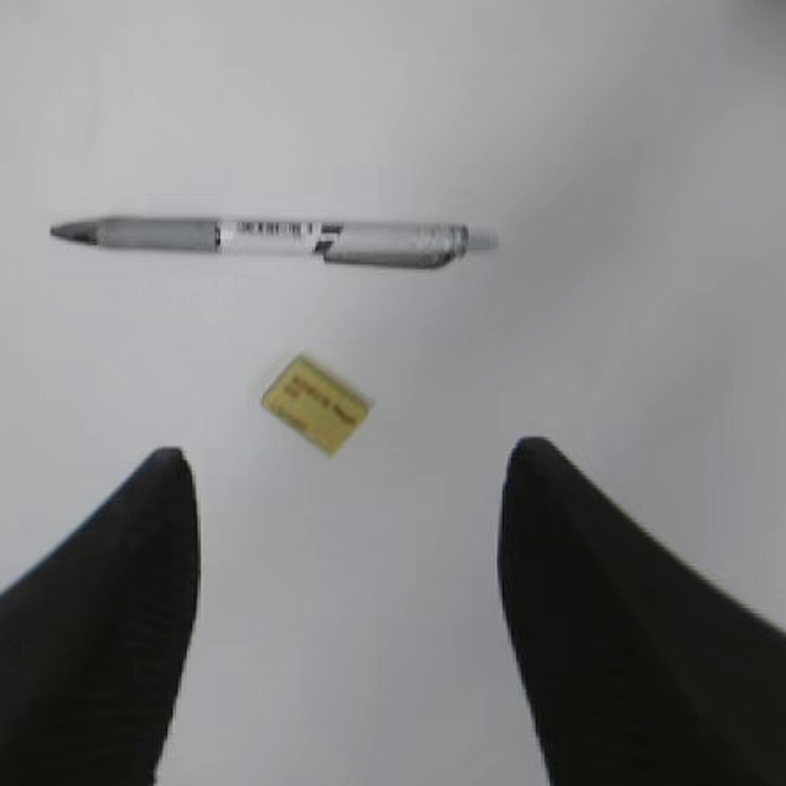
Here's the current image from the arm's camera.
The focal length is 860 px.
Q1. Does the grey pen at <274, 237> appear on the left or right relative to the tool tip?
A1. Left, as far as I can tell.

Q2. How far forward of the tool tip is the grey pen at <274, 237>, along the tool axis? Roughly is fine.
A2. Roughly 17cm ahead of the tips.

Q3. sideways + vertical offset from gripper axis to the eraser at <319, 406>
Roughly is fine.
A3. You'd move 1cm left and 7cm down.

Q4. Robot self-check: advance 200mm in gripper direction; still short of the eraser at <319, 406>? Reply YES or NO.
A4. NO

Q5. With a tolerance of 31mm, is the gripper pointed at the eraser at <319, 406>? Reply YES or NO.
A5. NO

